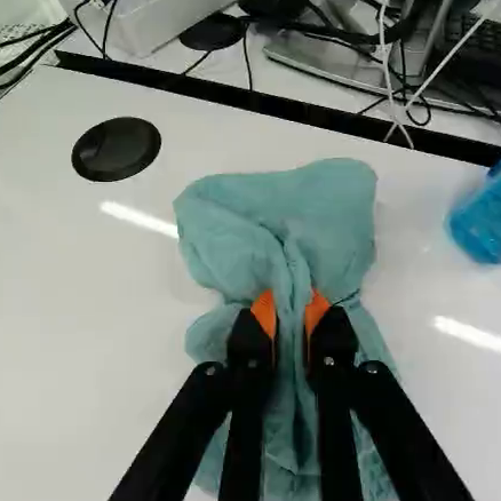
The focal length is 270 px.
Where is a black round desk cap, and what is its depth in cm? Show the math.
Pixel: (121, 145)
Opposite edges: (73, 167), (157, 131)
Apparent size = √((157 − 73)² + (167 − 131)²) = 91 px
Actual size ≈ 9.0 cm
Depth = focal length × actual size / apparent size = 270 × 9.0 / 91 = 26.7 cm
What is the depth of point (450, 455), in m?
0.172
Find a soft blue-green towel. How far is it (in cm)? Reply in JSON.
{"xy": [319, 199], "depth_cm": 18.0}
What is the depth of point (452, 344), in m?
0.200
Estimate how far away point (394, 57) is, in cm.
29.2
